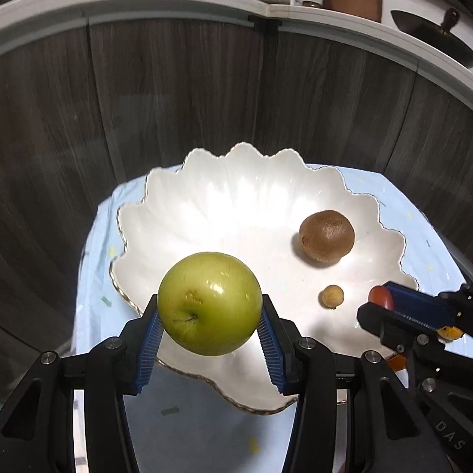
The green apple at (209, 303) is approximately 4.4 centimetres in width.
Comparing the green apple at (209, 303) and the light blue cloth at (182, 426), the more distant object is the light blue cloth.
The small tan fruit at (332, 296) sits 18.9 centimetres from the camera.
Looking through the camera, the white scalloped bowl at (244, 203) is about 28.1 centimetres away.
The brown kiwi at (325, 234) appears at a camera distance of 20.8 centimetres.
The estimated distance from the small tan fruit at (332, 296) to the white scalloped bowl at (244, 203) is 15.2 centimetres.
